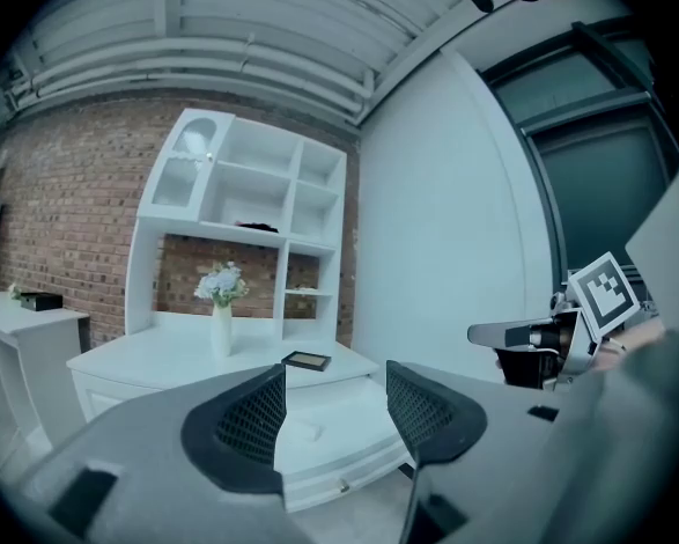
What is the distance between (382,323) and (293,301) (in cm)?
56.7

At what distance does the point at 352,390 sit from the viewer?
543 mm

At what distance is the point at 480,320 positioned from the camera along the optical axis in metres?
0.570

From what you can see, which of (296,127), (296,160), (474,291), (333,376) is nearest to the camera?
(333,376)

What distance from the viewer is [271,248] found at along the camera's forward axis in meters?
1.027

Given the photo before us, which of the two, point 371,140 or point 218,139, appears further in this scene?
point 371,140

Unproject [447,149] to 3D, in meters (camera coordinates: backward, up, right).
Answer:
(-0.744, 0.648, 0.573)

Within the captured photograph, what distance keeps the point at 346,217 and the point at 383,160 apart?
0.518 meters

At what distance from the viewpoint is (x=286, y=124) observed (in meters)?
1.135

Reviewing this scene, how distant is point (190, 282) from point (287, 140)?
0.997m

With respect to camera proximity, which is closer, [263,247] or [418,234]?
[418,234]

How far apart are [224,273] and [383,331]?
2.896 ft

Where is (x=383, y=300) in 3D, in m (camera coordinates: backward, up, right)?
(-1.043, -0.172, 0.269)

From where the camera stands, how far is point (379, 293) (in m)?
1.076

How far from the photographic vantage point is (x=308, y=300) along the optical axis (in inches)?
43.85

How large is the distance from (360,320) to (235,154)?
138.1cm

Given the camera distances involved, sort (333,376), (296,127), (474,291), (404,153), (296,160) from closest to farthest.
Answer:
(333,376) < (474,291) < (296,160) < (404,153) < (296,127)

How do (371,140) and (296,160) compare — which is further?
(371,140)

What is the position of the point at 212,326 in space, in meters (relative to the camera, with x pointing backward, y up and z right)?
(-0.489, -0.184, -0.427)

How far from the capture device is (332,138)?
134.0cm

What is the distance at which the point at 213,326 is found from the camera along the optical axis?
489mm

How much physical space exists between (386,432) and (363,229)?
120.1 centimetres

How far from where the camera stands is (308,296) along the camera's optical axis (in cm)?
111.6
